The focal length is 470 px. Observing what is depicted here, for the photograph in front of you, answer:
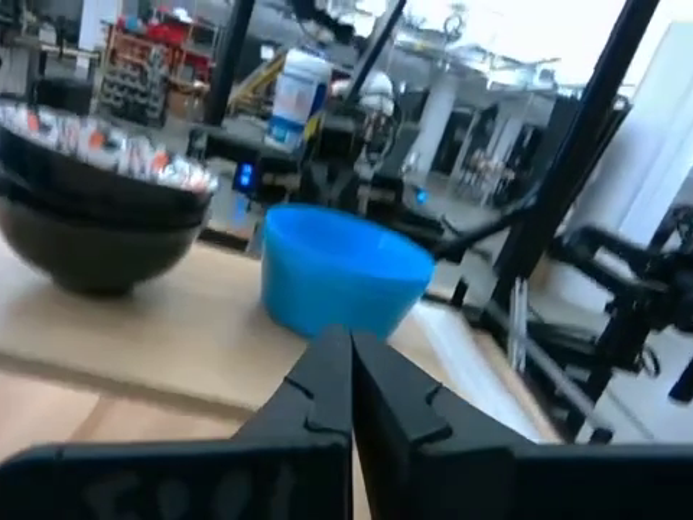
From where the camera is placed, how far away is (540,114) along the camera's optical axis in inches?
131.01

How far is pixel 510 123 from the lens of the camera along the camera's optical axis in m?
3.365

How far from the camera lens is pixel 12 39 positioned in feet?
9.479

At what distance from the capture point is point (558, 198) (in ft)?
2.255

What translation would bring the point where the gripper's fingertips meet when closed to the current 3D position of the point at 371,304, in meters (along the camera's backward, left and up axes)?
(-0.173, -0.013, -0.007)

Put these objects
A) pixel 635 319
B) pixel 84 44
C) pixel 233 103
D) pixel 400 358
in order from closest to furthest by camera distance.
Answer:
1. pixel 400 358
2. pixel 635 319
3. pixel 233 103
4. pixel 84 44

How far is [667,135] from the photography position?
2.258m

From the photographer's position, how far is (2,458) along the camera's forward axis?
29.3 cm

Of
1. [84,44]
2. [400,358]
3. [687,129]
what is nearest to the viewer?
[400,358]

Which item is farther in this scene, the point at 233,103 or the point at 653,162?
the point at 653,162

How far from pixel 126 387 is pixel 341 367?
6.54 inches

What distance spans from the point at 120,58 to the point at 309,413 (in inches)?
158.31

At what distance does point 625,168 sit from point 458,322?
2.359 metres

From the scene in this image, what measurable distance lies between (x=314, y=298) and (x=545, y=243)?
532mm

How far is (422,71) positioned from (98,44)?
2384 mm

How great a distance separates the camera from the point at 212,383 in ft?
0.738

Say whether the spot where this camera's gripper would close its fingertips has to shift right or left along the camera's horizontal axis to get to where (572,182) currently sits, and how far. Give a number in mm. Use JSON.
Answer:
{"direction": "right", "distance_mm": 314}

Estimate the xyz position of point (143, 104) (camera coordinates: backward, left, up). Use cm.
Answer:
(-350.4, 157.2, 120.2)

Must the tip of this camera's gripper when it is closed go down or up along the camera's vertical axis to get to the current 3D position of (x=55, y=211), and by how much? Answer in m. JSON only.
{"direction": "up", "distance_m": 0.043}

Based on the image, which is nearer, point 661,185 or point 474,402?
point 474,402

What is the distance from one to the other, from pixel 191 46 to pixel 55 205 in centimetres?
373.3

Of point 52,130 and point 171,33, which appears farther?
point 171,33

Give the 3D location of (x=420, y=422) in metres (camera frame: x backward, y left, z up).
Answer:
(-0.064, -0.010, -0.022)

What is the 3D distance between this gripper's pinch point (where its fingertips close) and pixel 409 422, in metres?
0.046

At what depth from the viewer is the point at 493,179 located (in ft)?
11.315

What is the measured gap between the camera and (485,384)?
315 millimetres

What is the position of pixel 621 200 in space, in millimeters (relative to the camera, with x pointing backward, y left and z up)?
(-2372, -1336, 292)
